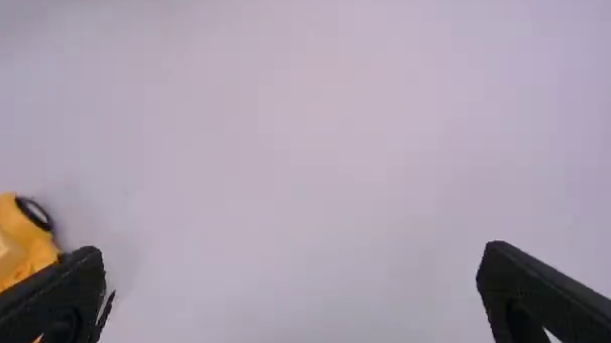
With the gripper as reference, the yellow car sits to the left.
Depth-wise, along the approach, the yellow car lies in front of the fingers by 0.090 m.
